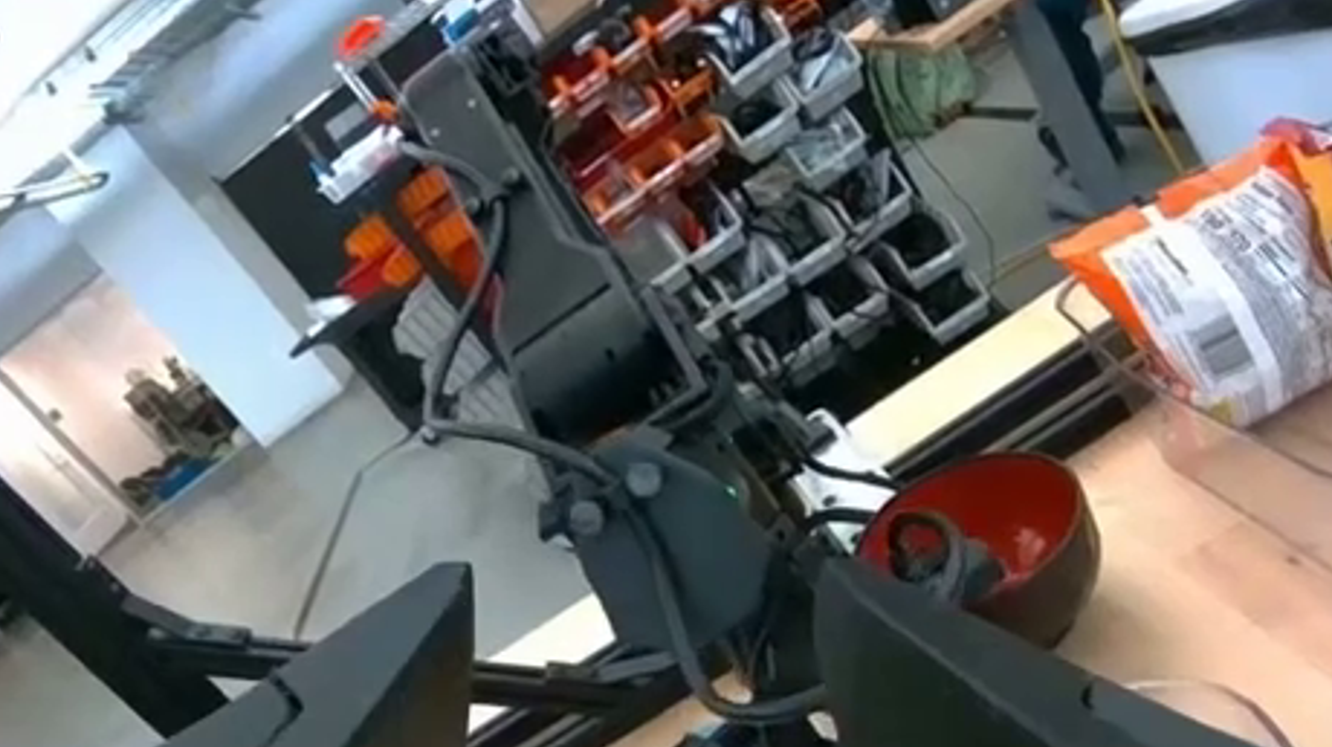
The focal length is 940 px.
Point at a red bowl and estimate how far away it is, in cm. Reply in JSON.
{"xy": [1006, 493], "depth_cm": 47.6}
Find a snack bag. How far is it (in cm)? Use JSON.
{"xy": [1200, 267], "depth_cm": 44.0}
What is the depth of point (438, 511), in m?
3.791
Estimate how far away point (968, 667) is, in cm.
7.6
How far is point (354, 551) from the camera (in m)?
4.077
